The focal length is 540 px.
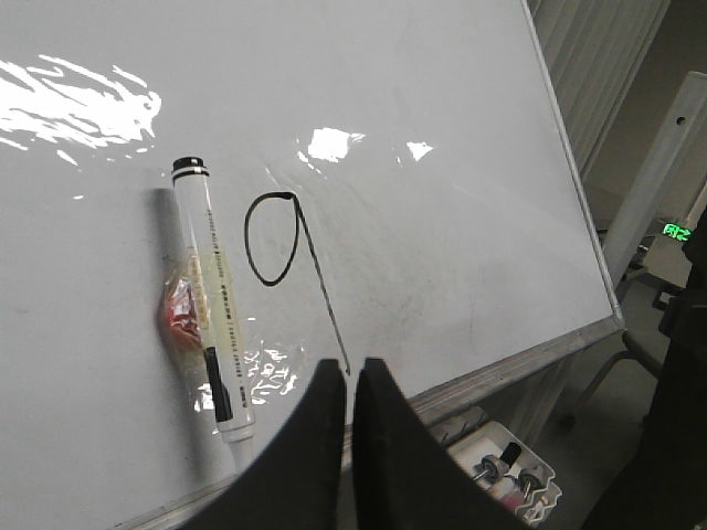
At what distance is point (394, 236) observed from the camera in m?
0.370

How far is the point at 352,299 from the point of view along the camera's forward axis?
1.059 ft

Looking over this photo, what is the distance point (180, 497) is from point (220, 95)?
0.622 ft

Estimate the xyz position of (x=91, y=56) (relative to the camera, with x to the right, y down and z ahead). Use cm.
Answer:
(-11.3, -8.0, 23.6)

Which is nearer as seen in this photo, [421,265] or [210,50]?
[210,50]

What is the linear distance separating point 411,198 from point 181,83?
0.187 metres

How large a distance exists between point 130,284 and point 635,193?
613mm

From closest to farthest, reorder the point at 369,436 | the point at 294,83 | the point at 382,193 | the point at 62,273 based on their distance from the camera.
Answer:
the point at 369,436
the point at 62,273
the point at 294,83
the point at 382,193

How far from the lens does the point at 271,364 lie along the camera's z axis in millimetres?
266

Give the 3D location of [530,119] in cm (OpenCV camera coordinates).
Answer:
(20.2, -14.1, 62.5)

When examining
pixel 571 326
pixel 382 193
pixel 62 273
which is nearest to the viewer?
pixel 62 273

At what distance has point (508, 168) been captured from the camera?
0.546 m

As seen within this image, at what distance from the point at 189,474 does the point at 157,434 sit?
0.022 metres

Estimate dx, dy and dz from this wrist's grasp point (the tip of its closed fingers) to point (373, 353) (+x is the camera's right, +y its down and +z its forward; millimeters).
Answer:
(12, 33, 208)

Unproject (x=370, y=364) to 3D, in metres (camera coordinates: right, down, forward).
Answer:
(0.003, 0.025, 0.111)

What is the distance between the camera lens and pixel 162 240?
0.239m

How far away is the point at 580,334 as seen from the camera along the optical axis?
22.62 inches

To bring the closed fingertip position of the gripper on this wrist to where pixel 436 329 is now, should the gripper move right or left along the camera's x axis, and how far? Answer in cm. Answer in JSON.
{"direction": "right", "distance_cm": 5.8}

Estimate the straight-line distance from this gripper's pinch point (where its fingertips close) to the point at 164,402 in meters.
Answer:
0.135

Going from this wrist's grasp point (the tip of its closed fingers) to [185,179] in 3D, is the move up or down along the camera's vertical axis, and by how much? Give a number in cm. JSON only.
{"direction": "up", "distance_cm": 6.0}

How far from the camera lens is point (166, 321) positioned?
0.756ft

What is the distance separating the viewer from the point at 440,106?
46.7 centimetres

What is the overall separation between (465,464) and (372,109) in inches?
15.41

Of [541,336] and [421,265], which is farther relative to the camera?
[541,336]

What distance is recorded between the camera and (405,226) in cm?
38.4

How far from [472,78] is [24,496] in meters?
0.482

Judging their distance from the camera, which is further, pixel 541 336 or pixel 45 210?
pixel 541 336
